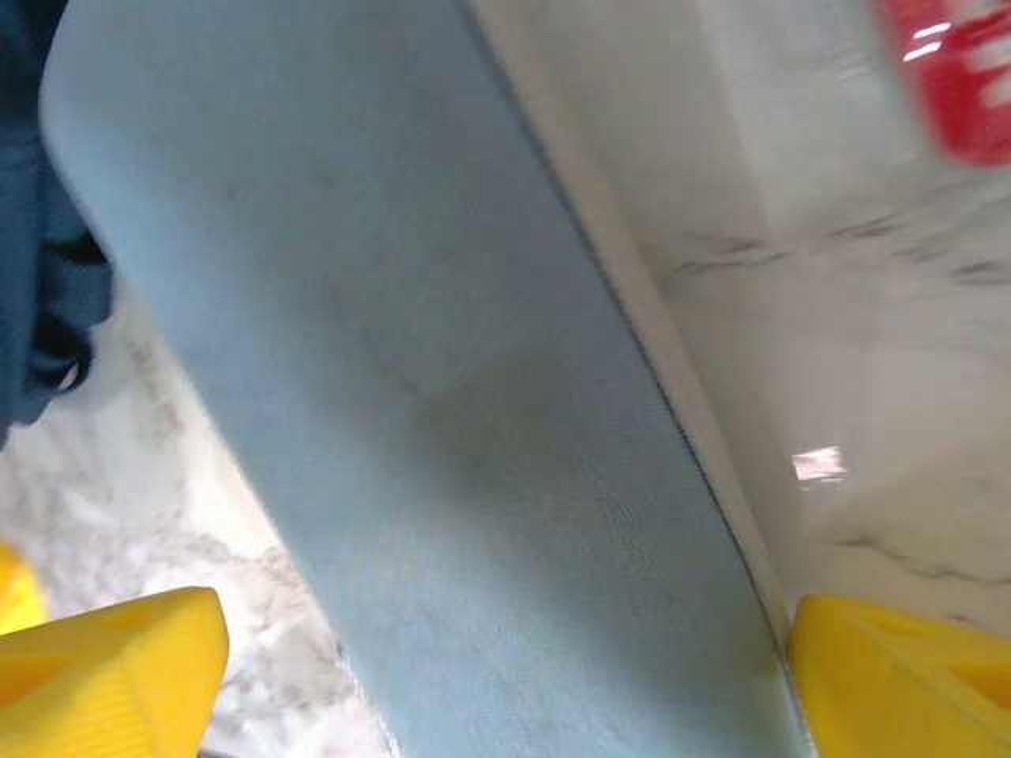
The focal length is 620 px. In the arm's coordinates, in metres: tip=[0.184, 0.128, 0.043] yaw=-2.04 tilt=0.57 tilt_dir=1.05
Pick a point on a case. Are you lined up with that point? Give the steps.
Case: pixel (474, 395)
Going straight down, the gripper lands at: (509, 624)
Gap right in the image ≈ -0.006 m
Gap up in the image ≈ 0.036 m
Image right, in the arm's axes = (cos(yaw), sin(yaw)) = (cos(-2.04), sin(-2.04)) = (-0.452, -0.892)
Image up, in the arm's axes = (-sin(yaw), cos(yaw)) = (0.892, -0.452)
Move = gap right · image right + gap up · image up = -0.006 · (-0.452, -0.892) + 0.036 · (0.892, -0.452) = (0.035, -0.011) m
Goal = tip + move = (0.184, 0.128) + (0.035, -0.011) = (0.219, 0.117) m
Distance to move = √(0.035² + (-0.011)²) = 0.037 m
Lined up (within 0.02 m)? 0.037 ≥ 0.02, so no
